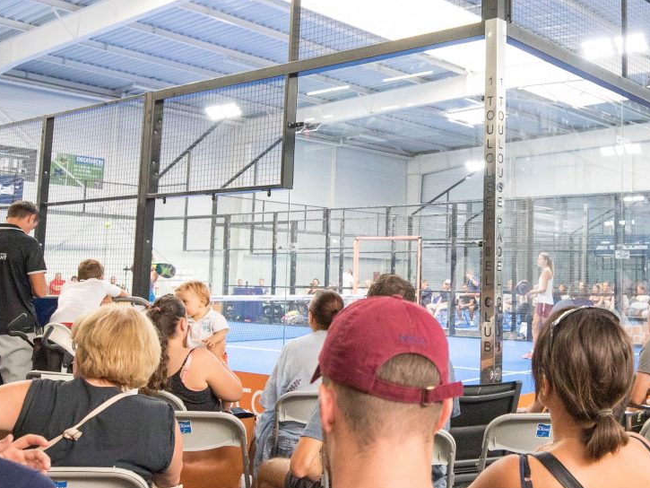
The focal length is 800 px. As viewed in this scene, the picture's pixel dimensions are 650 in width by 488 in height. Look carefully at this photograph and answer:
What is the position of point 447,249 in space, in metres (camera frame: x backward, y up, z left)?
(-11.99, -0.08, -1.91)

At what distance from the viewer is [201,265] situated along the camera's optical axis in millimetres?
20156

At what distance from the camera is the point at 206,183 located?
6.49 meters

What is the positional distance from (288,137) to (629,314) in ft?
13.8

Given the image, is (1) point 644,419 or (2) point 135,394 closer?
(2) point 135,394

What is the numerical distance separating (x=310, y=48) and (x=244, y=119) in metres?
10.7

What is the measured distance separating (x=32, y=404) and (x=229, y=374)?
176cm

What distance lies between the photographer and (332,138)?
67.1ft

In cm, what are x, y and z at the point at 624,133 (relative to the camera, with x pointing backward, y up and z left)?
(-905, 133, -361)

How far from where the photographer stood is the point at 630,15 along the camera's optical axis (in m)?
10.1

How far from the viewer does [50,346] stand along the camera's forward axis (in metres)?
6.52

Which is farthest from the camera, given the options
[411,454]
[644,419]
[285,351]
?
[644,419]

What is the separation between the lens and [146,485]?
224 centimetres

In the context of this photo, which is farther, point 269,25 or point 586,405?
point 269,25

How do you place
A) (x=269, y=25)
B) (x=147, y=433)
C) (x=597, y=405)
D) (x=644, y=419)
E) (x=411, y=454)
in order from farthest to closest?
(x=269, y=25) → (x=644, y=419) → (x=147, y=433) → (x=597, y=405) → (x=411, y=454)

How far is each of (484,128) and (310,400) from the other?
6.04 feet

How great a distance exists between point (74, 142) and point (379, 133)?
6786mm

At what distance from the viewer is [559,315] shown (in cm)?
222

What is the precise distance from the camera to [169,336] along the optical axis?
4122 mm

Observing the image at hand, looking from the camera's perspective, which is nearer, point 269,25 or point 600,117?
point 600,117

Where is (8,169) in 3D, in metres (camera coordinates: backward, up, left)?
(-16.59, 1.45, 5.74)

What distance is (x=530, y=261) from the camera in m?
7.36

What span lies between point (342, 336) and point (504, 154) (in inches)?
131
